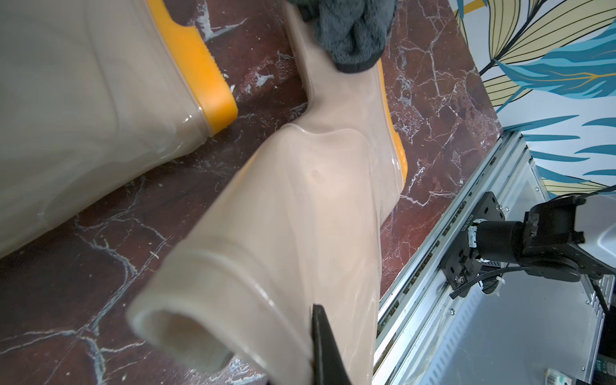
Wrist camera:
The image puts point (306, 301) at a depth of 0.088 meters.
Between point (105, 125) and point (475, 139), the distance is 0.562 meters.
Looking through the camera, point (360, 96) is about 0.237 meters away.
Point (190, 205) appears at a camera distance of 0.208 meters.
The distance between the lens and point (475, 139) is 0.436 meters.
